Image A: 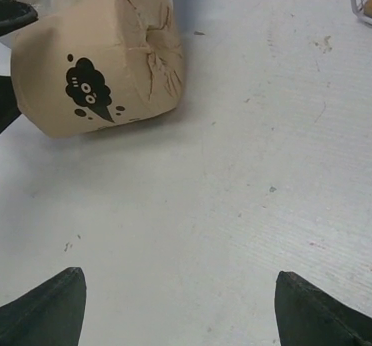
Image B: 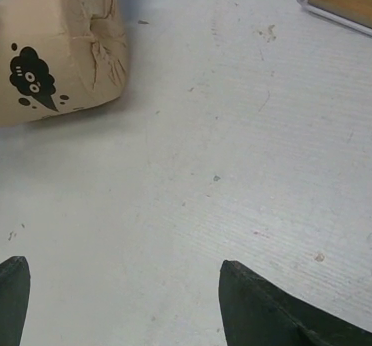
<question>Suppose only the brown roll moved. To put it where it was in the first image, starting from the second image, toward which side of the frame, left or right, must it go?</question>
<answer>right</answer>
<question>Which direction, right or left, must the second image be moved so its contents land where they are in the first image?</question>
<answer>right</answer>
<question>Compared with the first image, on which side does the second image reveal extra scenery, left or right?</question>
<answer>right</answer>
